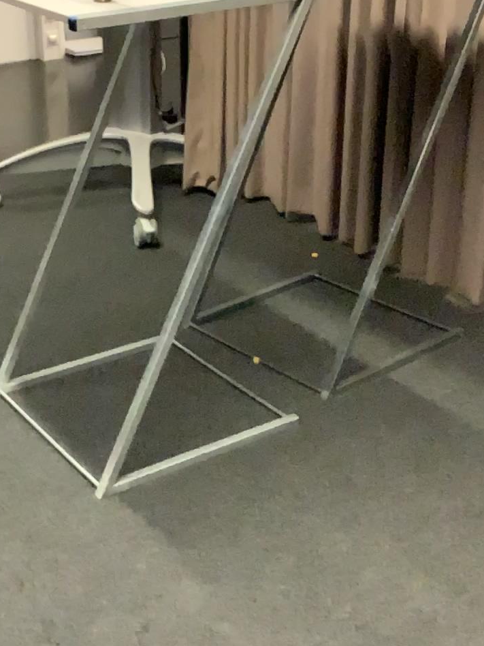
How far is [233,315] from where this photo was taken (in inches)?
133

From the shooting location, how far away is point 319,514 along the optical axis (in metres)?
2.48

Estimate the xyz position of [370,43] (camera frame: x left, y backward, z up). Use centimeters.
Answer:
(-41, -351, 89)

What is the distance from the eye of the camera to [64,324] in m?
3.27

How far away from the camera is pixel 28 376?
2974 millimetres

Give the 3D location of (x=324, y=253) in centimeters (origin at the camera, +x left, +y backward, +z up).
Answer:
(-29, -383, 24)

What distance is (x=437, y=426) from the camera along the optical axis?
9.25ft

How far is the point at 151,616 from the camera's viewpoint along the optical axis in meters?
2.16

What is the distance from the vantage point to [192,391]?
296 centimetres

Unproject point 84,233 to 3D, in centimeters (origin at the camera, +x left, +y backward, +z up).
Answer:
(58, -398, 33)

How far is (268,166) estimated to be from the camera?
4.08 m

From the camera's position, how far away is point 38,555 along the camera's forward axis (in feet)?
7.62
